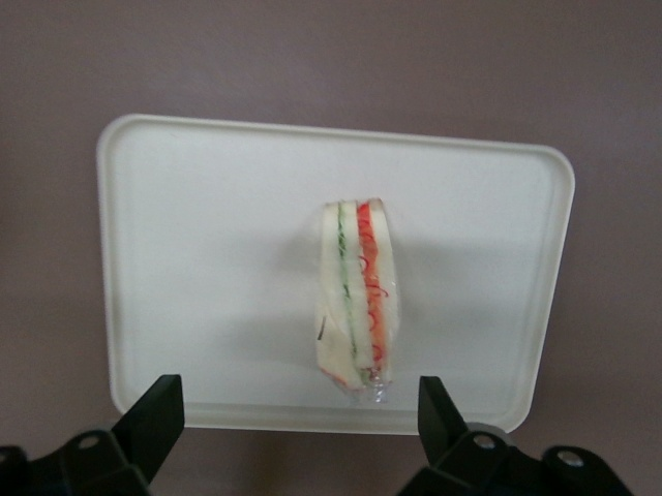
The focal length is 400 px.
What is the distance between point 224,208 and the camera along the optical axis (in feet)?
1.06

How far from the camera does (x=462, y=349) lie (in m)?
0.36

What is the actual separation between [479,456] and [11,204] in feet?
1.24

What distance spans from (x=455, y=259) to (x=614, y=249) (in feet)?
0.46

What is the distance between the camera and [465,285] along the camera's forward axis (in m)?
0.35

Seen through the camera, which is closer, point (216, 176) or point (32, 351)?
point (216, 176)

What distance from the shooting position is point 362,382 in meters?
0.28

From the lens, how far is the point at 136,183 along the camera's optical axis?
0.32 m

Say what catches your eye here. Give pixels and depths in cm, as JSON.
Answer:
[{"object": "sandwich", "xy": [356, 307], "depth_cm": 29.0}]

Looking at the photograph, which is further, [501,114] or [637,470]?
[637,470]

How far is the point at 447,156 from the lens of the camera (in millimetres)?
323

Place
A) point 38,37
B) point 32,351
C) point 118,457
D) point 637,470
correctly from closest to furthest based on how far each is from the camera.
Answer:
1. point 118,457
2. point 38,37
3. point 32,351
4. point 637,470

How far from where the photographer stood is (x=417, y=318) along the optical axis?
35.3 centimetres

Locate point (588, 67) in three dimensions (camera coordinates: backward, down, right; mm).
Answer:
(-314, -146, 200)

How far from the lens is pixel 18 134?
0.31 metres

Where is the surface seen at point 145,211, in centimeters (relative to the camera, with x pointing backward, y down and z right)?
(-32.2, -3.4, -15.2)

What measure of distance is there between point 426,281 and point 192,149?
0.22 metres

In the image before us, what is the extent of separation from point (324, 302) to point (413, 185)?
119 mm
